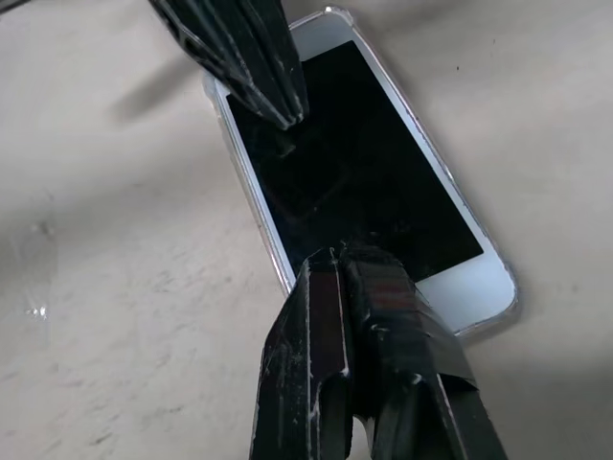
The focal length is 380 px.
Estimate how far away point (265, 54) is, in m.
0.107
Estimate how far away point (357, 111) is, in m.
0.120
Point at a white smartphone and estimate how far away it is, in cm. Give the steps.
Pixel: (358, 172)
Edges: (268, 250), (434, 148)
Apparent size = √((434 − 268)² + (250 − 148)²) = 195 px
True size ≈ 5.8 cm
Depth = focal length × true size / apparent size = 380 × 5.8 / 195 = 11.3 cm
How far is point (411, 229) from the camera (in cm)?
10.5
